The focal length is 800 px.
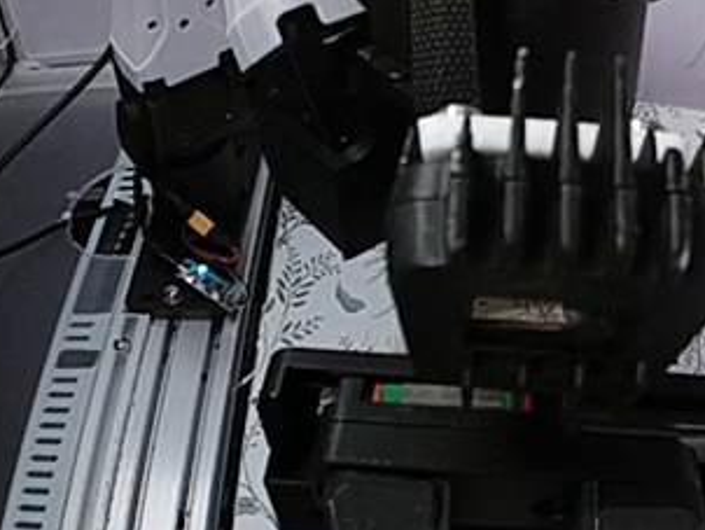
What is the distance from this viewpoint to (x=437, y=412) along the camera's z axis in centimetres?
14.0

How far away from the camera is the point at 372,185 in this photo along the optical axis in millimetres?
244

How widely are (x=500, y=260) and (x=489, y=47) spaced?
10.0cm

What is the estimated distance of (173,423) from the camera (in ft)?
1.519

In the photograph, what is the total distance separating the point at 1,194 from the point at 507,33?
55.5 cm

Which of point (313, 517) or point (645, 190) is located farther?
point (313, 517)

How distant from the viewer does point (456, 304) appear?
8.4 centimetres

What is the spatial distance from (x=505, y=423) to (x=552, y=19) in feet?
0.270

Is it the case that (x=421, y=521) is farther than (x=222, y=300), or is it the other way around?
(x=222, y=300)

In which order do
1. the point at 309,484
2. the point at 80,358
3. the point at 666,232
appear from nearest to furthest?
1. the point at 666,232
2. the point at 309,484
3. the point at 80,358

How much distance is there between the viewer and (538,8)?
0.154m

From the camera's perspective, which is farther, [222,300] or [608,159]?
[222,300]

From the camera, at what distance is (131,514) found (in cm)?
42.5

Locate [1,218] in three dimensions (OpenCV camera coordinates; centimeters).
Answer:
(-28.0, -4.2, 59.4)

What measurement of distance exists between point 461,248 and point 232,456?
40.8 cm

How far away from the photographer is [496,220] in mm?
75

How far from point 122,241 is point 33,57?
294 millimetres

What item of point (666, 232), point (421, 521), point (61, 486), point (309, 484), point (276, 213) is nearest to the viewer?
point (666, 232)

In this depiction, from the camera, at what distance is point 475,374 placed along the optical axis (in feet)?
0.343

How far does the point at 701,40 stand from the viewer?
2.214 ft

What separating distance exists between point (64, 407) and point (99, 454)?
0.145 feet

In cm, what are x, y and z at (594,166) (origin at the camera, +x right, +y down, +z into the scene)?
(2.3, -1.0, 7.4)

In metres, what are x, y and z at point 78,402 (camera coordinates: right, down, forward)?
(-0.174, 0.081, 0.476)
